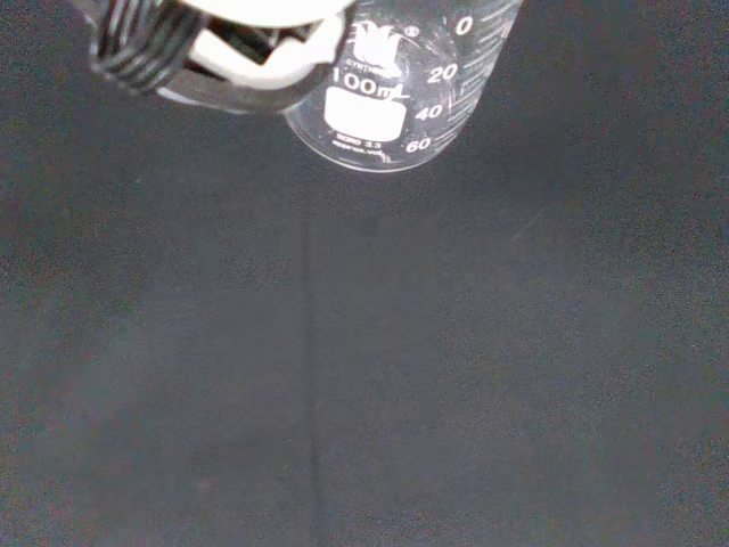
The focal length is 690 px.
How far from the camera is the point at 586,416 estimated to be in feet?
1.121

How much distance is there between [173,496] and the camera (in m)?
0.305

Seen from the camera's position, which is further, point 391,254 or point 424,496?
point 391,254

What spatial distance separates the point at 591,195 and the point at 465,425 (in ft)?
0.536

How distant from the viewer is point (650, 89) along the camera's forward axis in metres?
0.455

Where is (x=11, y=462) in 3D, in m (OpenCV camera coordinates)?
(-0.154, 0.082, 0.305)

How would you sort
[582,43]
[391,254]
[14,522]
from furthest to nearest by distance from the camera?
[582,43] → [391,254] → [14,522]

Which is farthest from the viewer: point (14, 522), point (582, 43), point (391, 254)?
point (582, 43)

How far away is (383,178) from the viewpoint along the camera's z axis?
39.8 cm

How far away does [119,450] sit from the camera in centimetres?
31.2

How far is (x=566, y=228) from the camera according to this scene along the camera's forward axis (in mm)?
395

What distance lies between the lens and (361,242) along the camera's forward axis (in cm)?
37.7

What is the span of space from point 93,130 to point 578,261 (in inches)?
11.02

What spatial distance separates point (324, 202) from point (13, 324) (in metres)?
0.167

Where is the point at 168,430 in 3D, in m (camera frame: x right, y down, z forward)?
(-0.091, 0.071, 0.318)

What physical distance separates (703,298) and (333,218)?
206 millimetres

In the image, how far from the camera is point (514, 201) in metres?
0.401

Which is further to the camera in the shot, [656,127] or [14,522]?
[656,127]

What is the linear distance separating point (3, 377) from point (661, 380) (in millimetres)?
317

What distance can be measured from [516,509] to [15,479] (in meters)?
0.220

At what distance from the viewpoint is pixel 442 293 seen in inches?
14.44

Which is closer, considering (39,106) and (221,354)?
(221,354)

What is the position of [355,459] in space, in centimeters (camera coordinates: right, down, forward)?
(-0.5, 8.5, 32.0)
